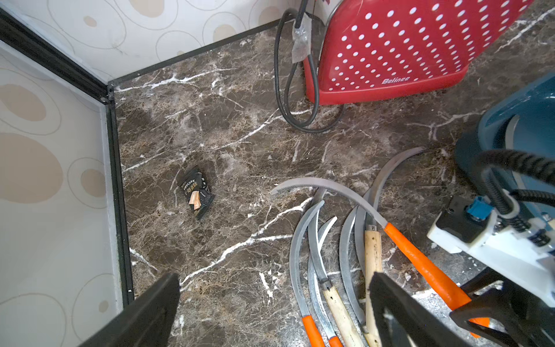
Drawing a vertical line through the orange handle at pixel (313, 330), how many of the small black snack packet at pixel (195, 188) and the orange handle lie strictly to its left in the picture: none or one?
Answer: one
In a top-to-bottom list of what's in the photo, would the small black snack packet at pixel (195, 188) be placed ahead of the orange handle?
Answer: yes
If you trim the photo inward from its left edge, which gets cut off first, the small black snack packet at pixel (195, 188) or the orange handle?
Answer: the small black snack packet
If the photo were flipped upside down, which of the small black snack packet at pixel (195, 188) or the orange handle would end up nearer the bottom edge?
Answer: the small black snack packet
